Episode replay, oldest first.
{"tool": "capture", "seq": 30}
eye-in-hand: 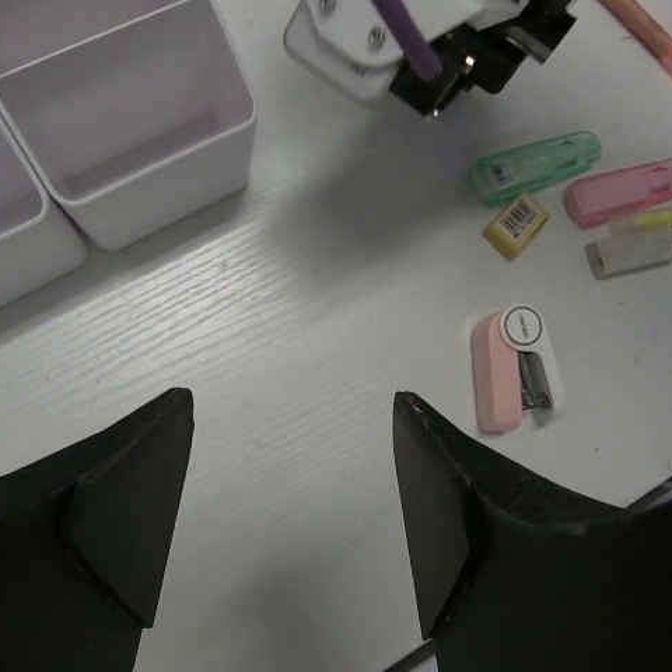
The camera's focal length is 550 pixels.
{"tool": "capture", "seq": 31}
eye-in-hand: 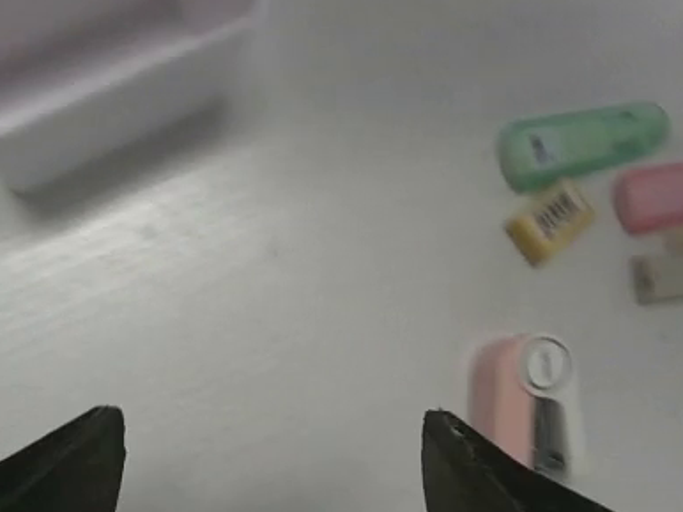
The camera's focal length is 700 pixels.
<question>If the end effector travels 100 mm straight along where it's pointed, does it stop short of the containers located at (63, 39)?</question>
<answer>Yes.</answer>
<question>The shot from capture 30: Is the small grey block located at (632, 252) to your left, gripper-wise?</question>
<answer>No.</answer>
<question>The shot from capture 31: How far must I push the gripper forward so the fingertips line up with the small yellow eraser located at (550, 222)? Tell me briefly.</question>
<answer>Something like 144 mm.</answer>
